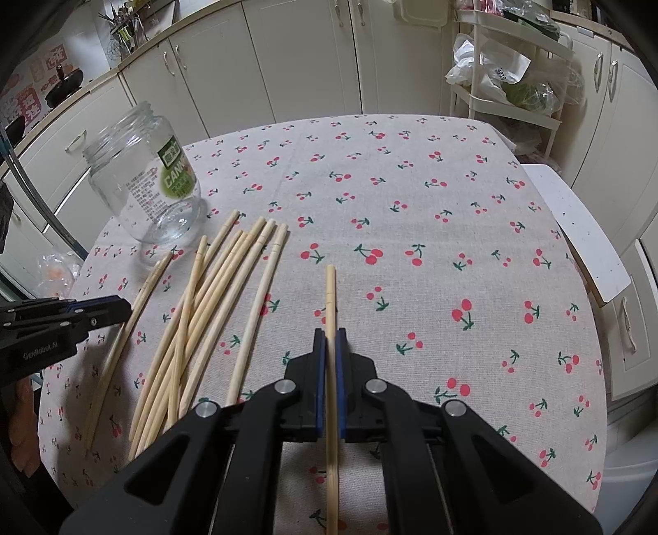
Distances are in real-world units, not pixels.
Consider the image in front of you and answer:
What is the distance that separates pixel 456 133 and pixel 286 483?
0.325 m

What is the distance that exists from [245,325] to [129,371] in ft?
0.345

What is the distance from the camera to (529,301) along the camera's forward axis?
0.118 m

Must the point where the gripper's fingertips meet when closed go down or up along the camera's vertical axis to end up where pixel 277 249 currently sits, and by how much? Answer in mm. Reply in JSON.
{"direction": "up", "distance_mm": 55}

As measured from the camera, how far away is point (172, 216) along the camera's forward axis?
0.176 m

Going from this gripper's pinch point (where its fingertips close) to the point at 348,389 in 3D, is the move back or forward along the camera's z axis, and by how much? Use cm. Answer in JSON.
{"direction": "back", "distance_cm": 5.2}

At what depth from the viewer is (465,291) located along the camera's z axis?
0.132 metres

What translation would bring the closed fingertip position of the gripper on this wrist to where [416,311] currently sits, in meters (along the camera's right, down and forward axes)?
(0.045, -0.017, 0.002)

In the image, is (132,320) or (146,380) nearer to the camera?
(146,380)

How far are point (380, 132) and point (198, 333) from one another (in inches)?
9.77

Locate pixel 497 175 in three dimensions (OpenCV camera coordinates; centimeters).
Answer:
(14.8, -9.0, 17.7)

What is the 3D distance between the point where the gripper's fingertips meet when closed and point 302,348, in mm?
16

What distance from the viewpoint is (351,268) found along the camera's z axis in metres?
0.153

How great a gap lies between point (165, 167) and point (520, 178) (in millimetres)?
300

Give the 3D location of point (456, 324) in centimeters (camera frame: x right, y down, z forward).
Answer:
(6.8, 2.6, 12.3)

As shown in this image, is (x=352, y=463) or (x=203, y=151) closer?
(x=352, y=463)

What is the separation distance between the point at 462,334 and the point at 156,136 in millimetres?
240

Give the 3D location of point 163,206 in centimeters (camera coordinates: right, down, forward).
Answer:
(-13.2, -5.5, 16.3)

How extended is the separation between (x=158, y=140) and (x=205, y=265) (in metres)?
0.105

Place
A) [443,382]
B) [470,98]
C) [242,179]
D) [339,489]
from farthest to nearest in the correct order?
[470,98] > [242,179] > [443,382] > [339,489]

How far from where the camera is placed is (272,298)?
15.1cm

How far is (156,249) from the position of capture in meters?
0.195

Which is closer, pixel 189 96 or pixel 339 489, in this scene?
pixel 339 489

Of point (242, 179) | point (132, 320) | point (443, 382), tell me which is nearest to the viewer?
point (443, 382)

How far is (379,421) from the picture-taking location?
2.72 inches

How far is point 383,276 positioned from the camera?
0.146 meters

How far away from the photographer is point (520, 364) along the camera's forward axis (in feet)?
0.334
